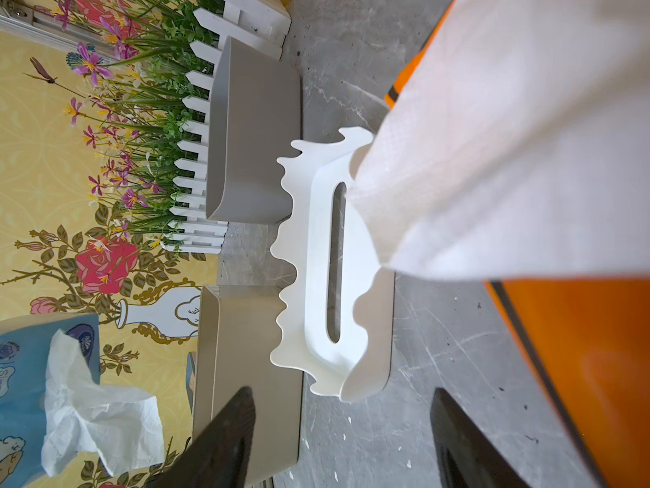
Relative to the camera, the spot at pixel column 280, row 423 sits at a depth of 295 mm.
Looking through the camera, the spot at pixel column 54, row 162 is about 599 mm away.
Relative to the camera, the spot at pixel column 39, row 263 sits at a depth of 599 mm.
